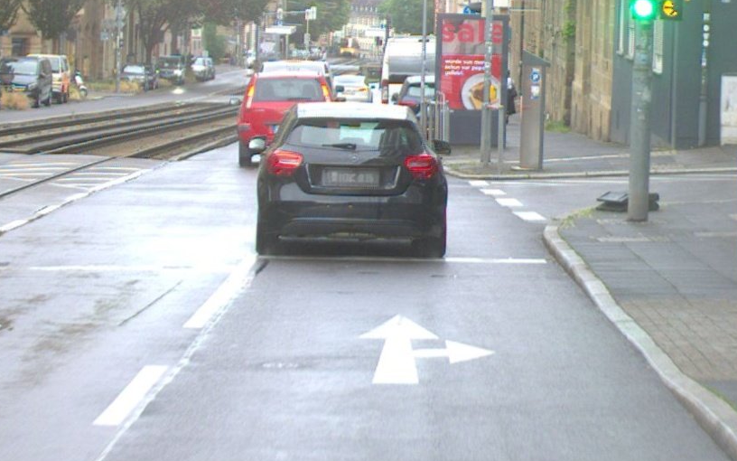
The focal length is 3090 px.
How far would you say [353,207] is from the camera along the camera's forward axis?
2777cm

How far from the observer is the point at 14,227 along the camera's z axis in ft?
107

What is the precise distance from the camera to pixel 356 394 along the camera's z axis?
16.2m

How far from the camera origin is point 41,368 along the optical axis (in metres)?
17.7

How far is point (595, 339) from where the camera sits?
19.7 meters

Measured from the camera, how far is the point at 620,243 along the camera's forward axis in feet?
97.6

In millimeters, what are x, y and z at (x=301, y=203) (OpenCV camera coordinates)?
(-605, -238, 27783)

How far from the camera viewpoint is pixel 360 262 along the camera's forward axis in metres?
28.1

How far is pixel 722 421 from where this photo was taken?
14.9 m

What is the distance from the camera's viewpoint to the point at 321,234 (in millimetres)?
27788
